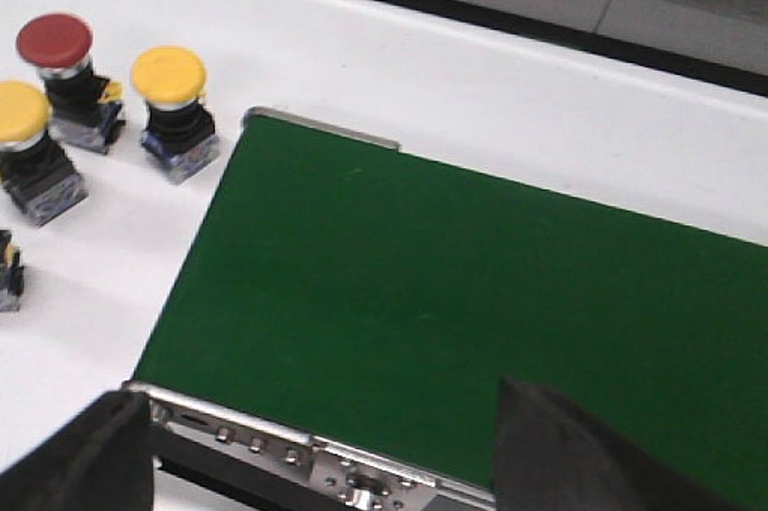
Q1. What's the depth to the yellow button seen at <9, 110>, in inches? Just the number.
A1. 13.9

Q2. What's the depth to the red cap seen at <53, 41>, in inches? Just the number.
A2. 14.8

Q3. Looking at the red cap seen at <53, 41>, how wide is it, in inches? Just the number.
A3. 1.5

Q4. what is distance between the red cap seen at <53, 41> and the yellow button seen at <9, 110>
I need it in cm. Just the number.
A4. 4.8

